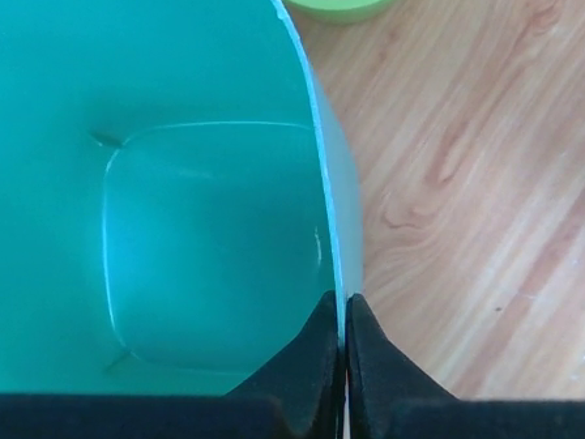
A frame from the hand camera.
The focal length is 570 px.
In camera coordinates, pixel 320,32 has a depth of 15.9 in.
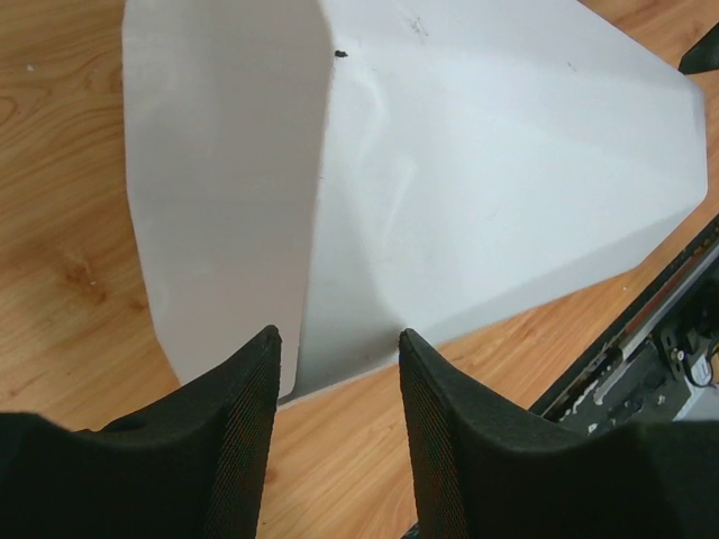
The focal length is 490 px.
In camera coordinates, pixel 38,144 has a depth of 10.0 in.
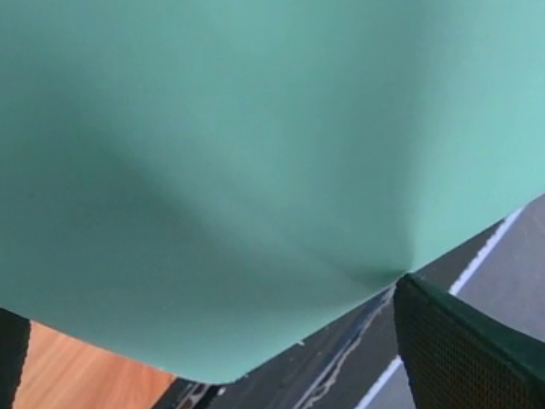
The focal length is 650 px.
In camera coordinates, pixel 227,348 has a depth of 6.2 in.
